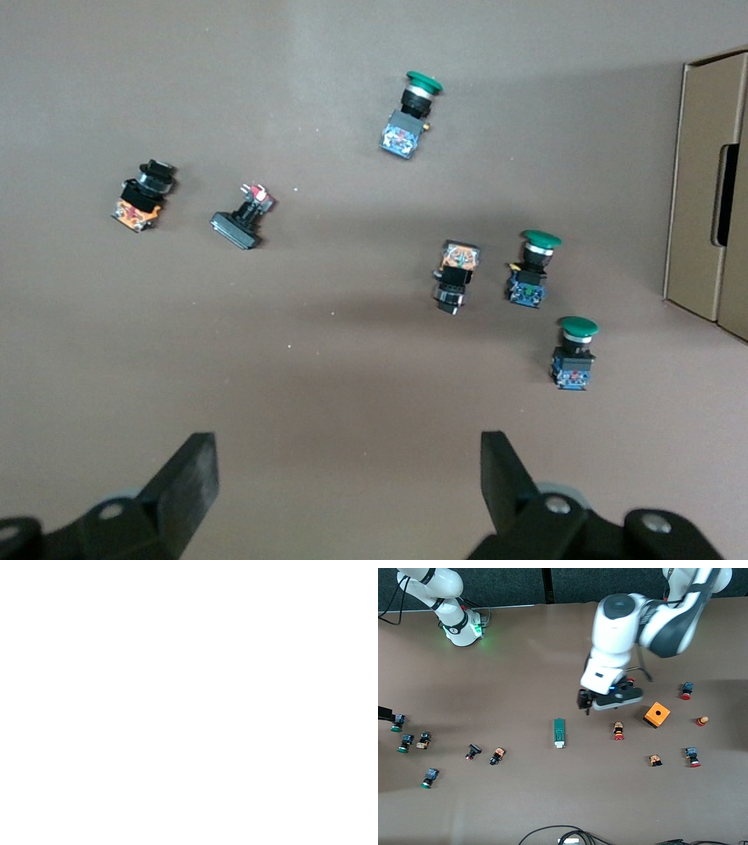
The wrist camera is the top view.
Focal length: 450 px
For the fingertips to be even with the cardboard box at <710, 188>, the arm must advance 26.0 centimeters.
Viewed through the wrist-mounted camera, the cardboard box at <710, 188> is displaced vertically from the gripper's boresight by 11.6 centimeters up.
The cardboard box at <710, 188> is positioned to the gripper's right.
